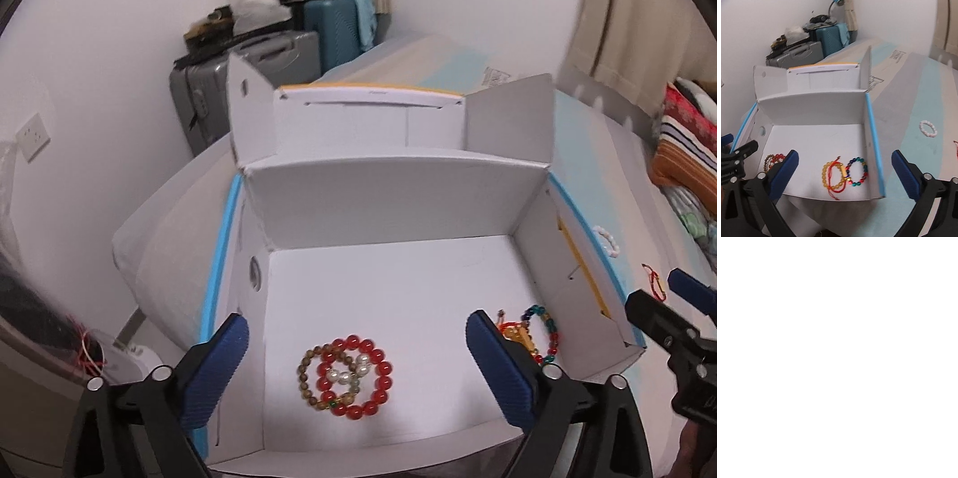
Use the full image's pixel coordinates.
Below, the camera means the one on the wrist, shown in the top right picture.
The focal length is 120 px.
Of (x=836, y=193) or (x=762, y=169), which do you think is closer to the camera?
(x=836, y=193)

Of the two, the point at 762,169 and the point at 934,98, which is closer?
the point at 762,169

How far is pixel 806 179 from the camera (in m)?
0.255

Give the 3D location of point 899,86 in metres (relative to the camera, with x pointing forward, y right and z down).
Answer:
(0.499, 0.289, -0.156)

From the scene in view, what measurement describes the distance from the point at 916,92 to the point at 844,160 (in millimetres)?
467

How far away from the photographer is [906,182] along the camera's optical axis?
0.071 m

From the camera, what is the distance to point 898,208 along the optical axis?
0.180 metres

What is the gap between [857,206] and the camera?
0.657ft

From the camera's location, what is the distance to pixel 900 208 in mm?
178

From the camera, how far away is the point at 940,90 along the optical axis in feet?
1.523

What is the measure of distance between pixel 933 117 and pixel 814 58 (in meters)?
0.918

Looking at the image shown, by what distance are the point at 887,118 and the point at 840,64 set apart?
0.995 feet

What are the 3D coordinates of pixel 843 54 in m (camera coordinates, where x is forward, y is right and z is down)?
(0.800, 0.023, -0.493)

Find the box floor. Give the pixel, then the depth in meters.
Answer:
[815, 140], 0.333 meters

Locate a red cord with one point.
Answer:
[833,177]

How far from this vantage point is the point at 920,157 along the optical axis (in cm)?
25.3

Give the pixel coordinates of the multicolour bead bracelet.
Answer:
[858, 172]

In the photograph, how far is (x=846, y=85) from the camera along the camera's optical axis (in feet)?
1.629

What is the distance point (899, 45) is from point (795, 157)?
1.269m

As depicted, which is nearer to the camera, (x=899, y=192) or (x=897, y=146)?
(x=899, y=192)
